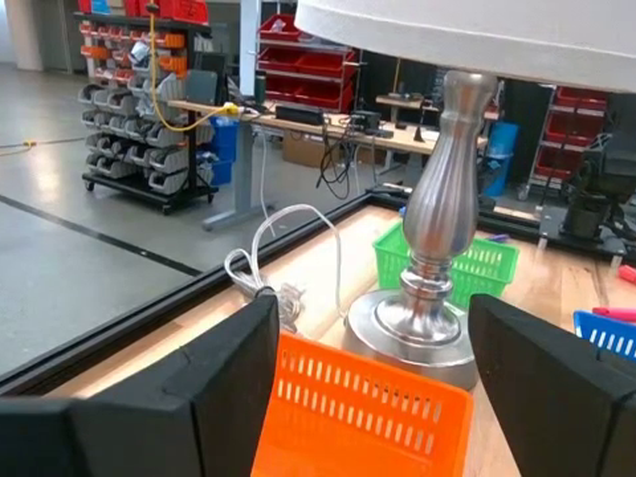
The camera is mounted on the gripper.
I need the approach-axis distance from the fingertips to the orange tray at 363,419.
14.1 cm

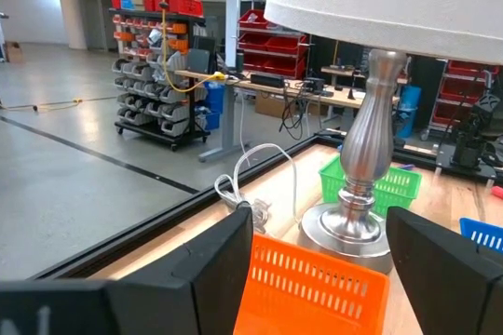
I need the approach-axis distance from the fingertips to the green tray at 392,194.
30.4 cm

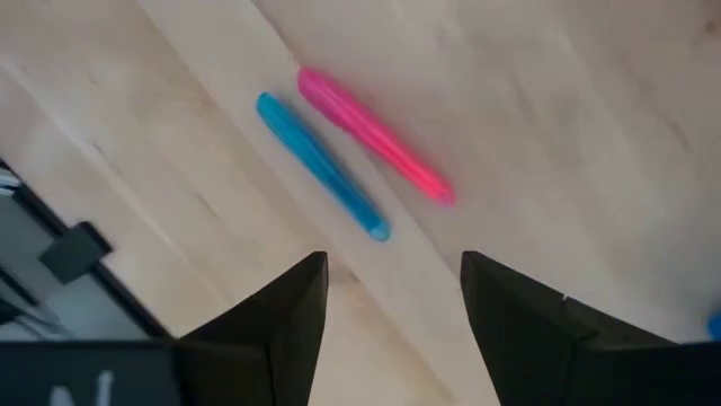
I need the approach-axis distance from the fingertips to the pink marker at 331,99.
6.7 cm

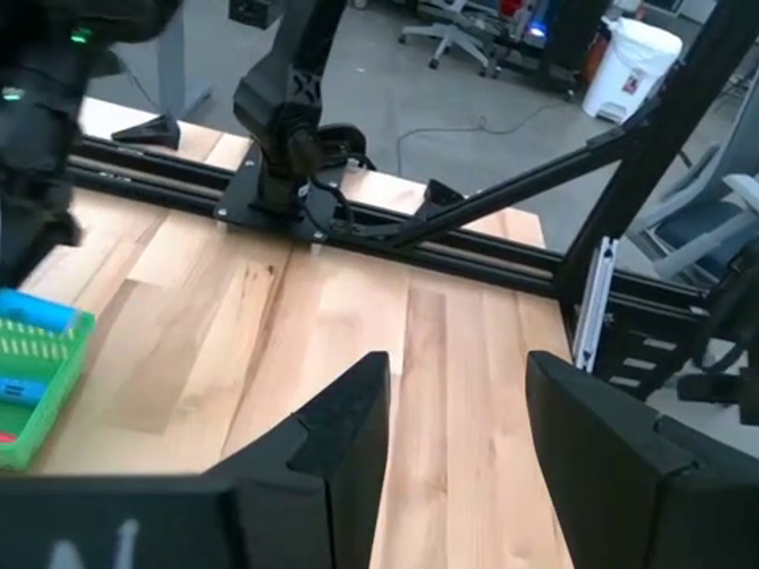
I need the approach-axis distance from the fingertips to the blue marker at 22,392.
22.5 cm

